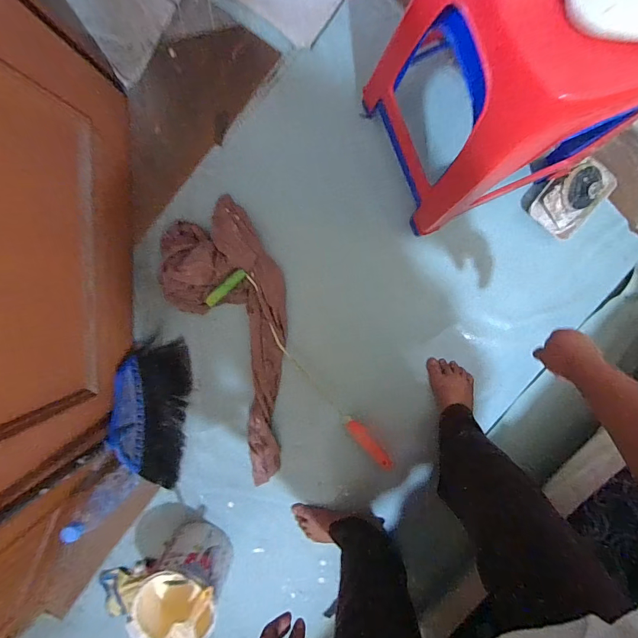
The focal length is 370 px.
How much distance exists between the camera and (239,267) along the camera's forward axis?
2.885 ft

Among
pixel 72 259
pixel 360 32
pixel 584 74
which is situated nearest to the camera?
pixel 584 74

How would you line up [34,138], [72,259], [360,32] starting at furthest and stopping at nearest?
1. [360,32]
2. [72,259]
3. [34,138]

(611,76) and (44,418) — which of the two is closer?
(611,76)

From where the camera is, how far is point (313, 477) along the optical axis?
97.0 centimetres

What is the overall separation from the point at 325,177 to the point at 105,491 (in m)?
0.899

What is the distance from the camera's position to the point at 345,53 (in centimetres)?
85.6

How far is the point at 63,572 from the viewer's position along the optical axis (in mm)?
1044

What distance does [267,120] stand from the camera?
2.870ft

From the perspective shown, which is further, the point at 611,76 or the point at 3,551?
the point at 3,551

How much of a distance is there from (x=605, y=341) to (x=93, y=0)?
1452mm

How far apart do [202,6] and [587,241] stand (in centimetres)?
104.0

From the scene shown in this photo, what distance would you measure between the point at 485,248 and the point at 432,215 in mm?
213

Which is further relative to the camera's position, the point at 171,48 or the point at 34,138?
the point at 171,48

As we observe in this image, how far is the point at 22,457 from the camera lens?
641 mm

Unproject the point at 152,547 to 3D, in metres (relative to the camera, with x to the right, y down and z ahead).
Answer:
(-0.452, 0.622, 1.019)

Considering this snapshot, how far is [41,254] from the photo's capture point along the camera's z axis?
25.60 inches

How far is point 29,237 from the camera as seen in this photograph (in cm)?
62.1

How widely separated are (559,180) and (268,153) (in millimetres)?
654

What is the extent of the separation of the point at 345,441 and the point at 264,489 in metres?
0.255

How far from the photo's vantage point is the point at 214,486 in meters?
0.987

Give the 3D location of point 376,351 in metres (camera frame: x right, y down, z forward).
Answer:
(0.149, 0.083, 0.965)

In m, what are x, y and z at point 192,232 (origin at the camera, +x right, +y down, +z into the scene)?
(-0.298, -0.205, 0.885)
